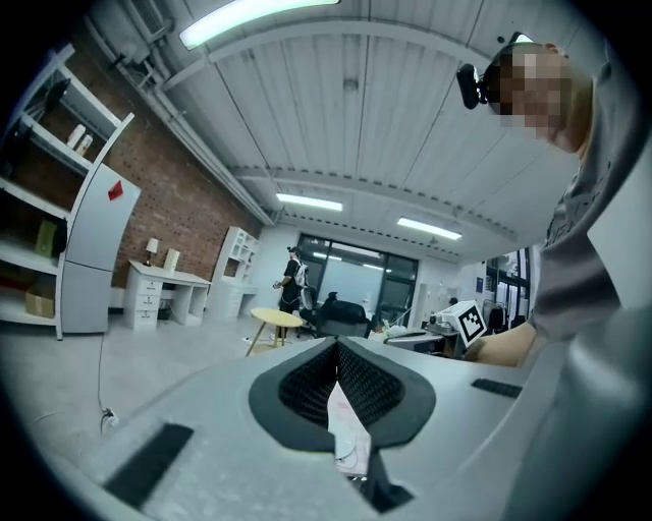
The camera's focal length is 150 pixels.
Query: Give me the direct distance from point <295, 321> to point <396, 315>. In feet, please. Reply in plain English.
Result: ~10.5 ft
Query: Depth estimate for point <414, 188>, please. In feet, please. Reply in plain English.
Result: Approximately 6.8 ft.
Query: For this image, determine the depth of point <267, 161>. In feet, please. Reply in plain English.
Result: It's 7.3 ft away.
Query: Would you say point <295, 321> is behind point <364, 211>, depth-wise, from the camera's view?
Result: no
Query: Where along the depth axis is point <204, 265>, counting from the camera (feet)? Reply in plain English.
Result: About 8.3 ft.
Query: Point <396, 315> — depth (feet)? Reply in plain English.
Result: The camera is 12.7 ft from point <396, 315>.
